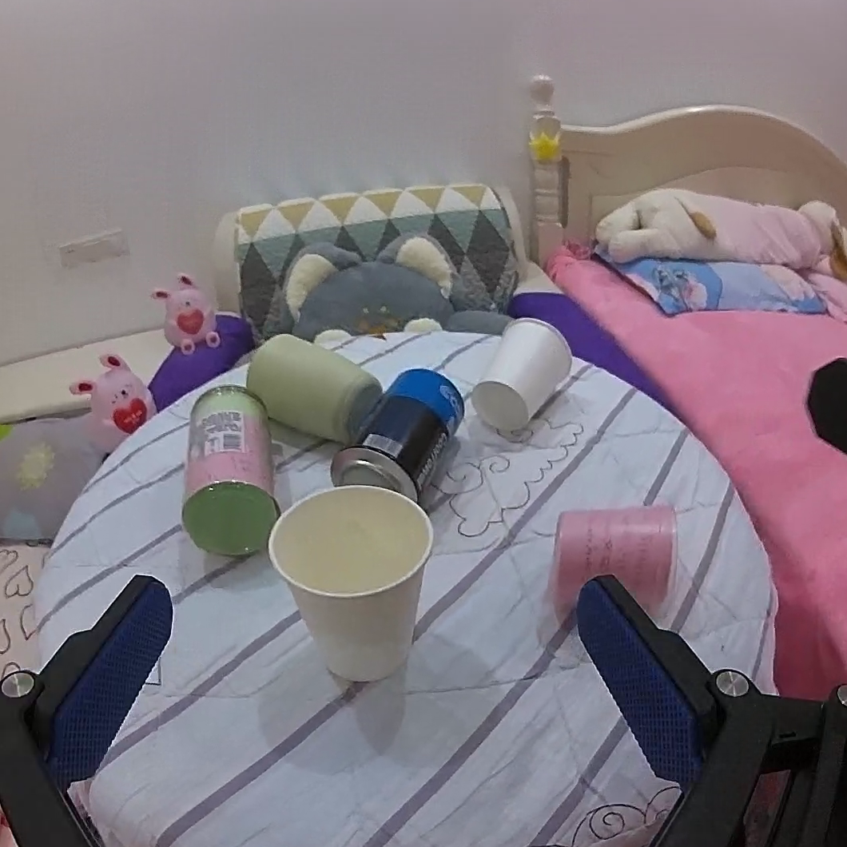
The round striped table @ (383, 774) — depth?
19.8 cm.

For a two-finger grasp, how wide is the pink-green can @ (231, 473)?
6.2 cm.

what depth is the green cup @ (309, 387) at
40.6 cm.

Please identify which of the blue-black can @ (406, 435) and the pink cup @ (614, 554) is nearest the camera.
The pink cup.

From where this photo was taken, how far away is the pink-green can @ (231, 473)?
30.4 cm.

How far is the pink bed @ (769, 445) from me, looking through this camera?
56.3 cm.

